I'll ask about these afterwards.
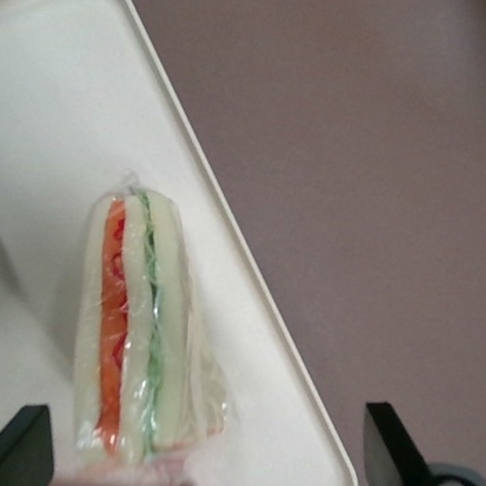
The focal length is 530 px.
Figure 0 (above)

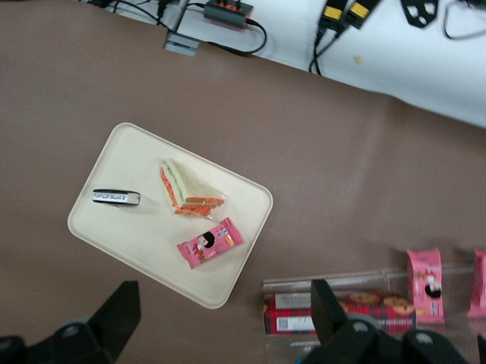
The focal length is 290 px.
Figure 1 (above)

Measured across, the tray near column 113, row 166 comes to 10.6 inches.
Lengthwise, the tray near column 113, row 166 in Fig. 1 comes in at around 15.2 inches.
